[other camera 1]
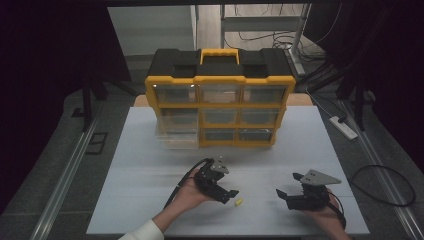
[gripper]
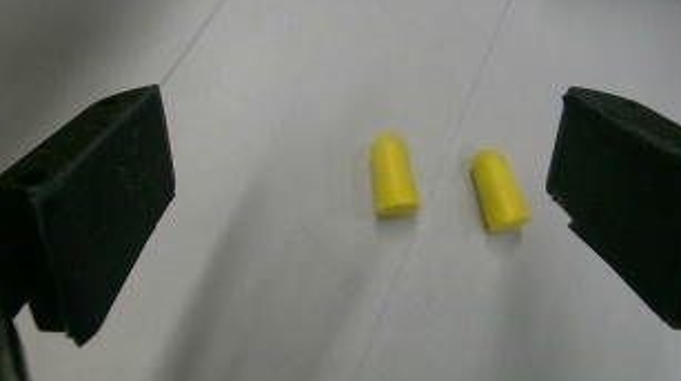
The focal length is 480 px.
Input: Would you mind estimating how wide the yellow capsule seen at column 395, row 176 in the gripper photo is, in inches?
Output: 0.4 inches.
